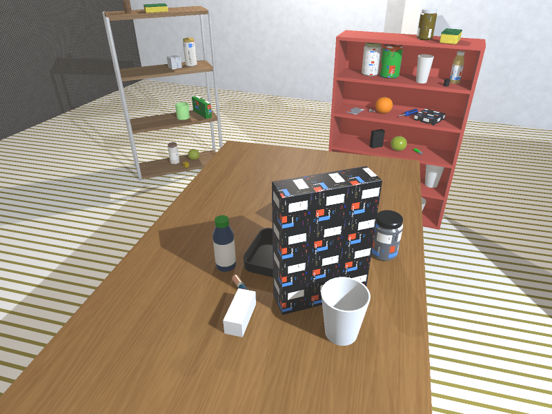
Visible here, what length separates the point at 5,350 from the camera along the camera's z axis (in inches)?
59.66

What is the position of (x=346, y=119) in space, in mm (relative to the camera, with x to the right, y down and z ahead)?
(366, -460, 2180)

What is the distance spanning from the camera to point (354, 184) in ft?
2.379

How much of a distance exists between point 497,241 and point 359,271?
1.502 meters

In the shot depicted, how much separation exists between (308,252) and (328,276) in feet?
0.276

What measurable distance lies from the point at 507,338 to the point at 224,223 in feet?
4.108

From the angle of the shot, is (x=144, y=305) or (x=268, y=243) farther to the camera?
(x=268, y=243)

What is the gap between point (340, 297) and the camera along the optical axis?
800 mm

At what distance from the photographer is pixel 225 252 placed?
36.28 inches

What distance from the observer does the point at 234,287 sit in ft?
2.983

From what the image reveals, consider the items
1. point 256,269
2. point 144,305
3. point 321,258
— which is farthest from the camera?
point 256,269

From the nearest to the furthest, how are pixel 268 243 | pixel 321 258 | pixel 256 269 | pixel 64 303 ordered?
pixel 321 258 → pixel 256 269 → pixel 268 243 → pixel 64 303

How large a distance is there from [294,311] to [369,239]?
0.211 m

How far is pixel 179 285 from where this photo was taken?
0.916 meters

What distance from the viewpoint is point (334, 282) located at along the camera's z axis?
0.782 meters

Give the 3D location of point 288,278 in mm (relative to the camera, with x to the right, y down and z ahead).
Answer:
(23, 135, 792)

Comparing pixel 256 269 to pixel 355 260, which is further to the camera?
pixel 256 269

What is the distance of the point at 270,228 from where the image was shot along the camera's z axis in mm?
1051

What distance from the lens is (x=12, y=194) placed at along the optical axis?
244.1cm

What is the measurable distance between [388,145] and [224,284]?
4.814 ft

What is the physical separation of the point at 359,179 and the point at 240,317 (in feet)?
1.114

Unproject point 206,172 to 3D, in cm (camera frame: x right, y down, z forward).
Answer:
(-22.6, -11.3, 135.8)
